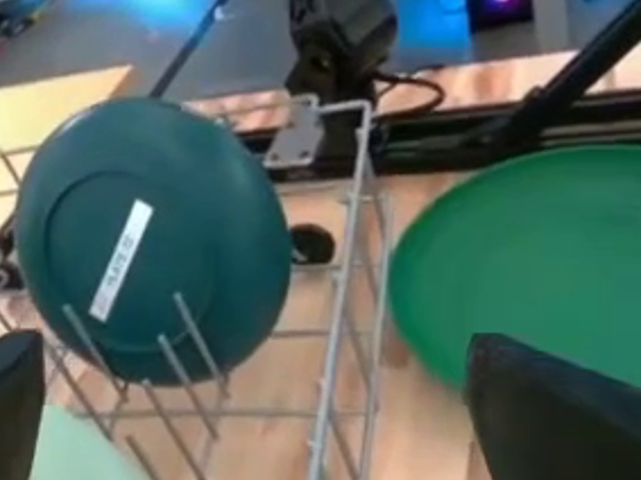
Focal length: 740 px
Between the point at (306, 277) and the dark teal plate located at (148, 268), which is nearer the lens?
The dark teal plate located at (148, 268).
depth check: the point at (318, 266) vs the point at (78, 41), which is farther
The point at (78, 41).
what is distance of the point at (528, 189) to the camera
Report lengths in cm.
59.1 cm.
How far does the camera sit from the point at (55, 193)? Report lengths in cm.
44.4 cm.
What is the true 3D distance from the point at (528, 189) to the dark teal plate located at (148, 268)? Report lengths in cm.
30.5 cm.
please estimate depth for the point at (474, 41)
Report lengths in cm.
237.0 cm.
